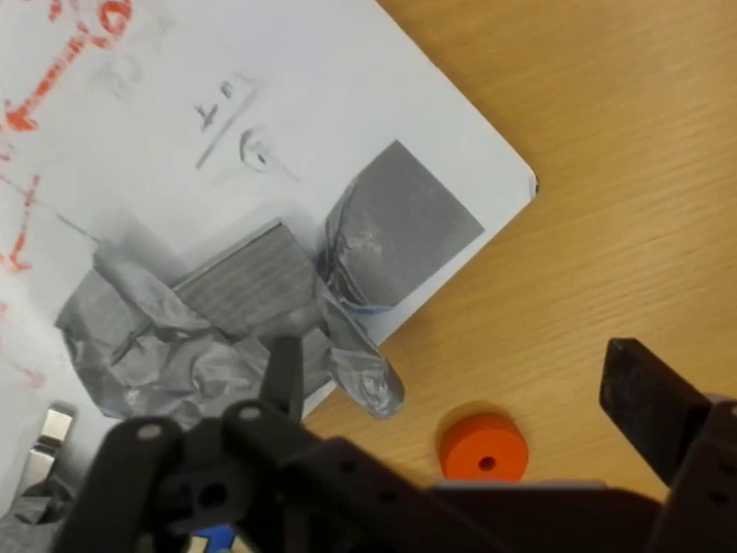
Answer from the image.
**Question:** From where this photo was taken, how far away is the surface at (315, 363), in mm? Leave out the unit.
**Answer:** 205

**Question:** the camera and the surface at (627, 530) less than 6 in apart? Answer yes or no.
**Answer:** yes

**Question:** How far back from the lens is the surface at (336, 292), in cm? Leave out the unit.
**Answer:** 20.3

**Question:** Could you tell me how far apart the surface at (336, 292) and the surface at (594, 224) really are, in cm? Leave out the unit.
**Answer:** 10.0

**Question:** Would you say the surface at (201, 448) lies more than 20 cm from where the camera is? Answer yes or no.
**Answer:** no

